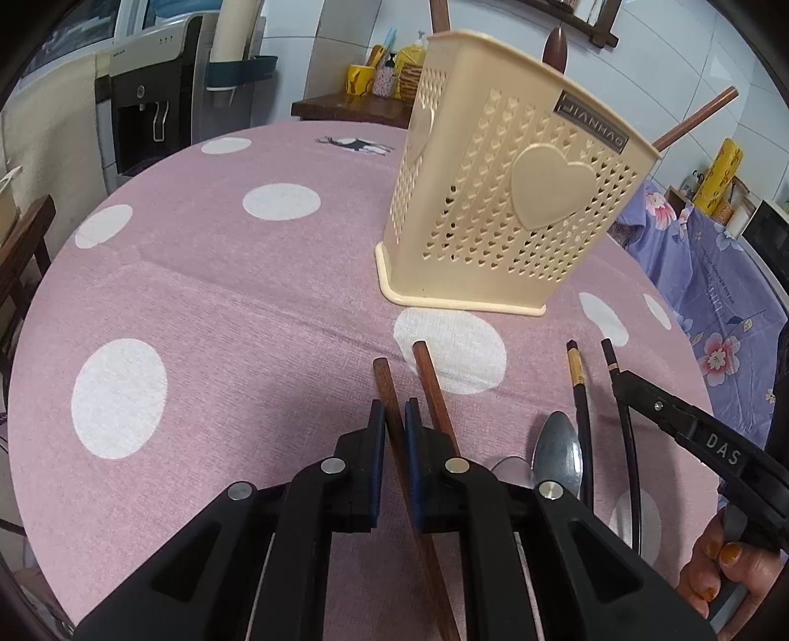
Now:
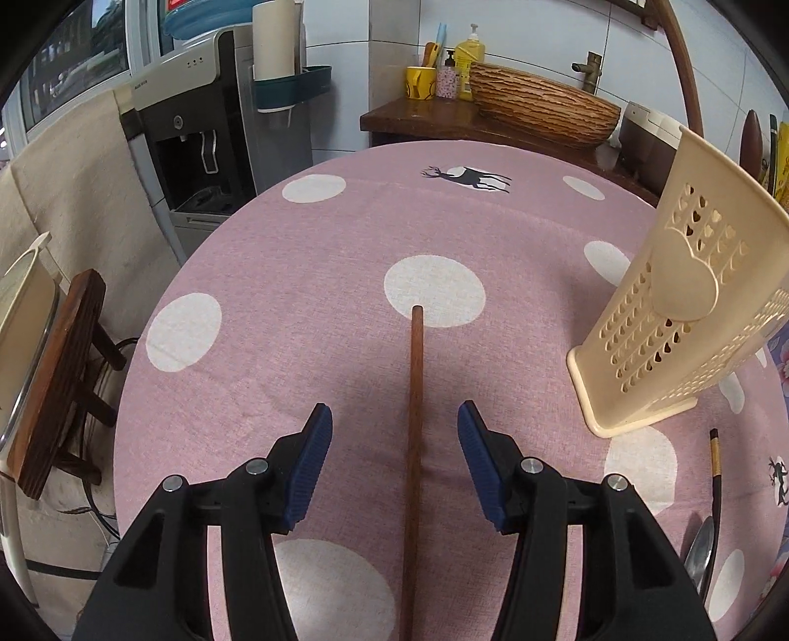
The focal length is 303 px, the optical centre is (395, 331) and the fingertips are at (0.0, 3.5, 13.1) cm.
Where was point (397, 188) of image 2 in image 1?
[286, 146]
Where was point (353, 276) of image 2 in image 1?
[225, 193]
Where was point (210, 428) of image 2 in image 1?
[99, 274]
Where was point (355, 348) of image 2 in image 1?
[207, 228]
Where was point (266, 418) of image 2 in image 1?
[134, 265]
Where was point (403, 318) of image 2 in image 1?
[249, 214]
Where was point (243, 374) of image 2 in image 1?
[131, 244]
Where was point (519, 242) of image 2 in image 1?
[370, 181]
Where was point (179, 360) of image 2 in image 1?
[94, 241]
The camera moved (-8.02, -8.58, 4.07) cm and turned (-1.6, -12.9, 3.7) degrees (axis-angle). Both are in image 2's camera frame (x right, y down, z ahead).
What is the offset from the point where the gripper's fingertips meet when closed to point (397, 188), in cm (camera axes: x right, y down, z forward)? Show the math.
Same point in image 1: (286, 146)
Lens distortion: too large to triangulate
Depth by eye ≈ 29.4 cm
Right of the camera ≈ 0.2 cm
Down from the camera ≈ -15.0 cm
Offset = (right, down, depth) - fingertips = (0.2, -15.0, 29.4) - (0.0, 3.5, 13.1) = (0.2, -18.5, 16.3) cm
Between the fingers? no
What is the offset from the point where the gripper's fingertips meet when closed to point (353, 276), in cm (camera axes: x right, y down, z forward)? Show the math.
Same point in image 1: (225, 193)
Lens distortion: too large to triangulate
Depth by eye ≈ 20.9 cm
Right of the camera = (x - centre x) × depth / focal length = (353 - 395) × 20.9 / 303 = -2.9 cm
Down from the camera = (y - centre y) × depth / focal length = (276 - 331) × 20.9 / 303 = -3.8 cm
Offset = (right, down, depth) - fingertips = (-2.9, -3.8, 20.9) - (0.0, 3.5, 13.1) = (-2.9, -7.3, 7.8) cm
Between the fingers? no
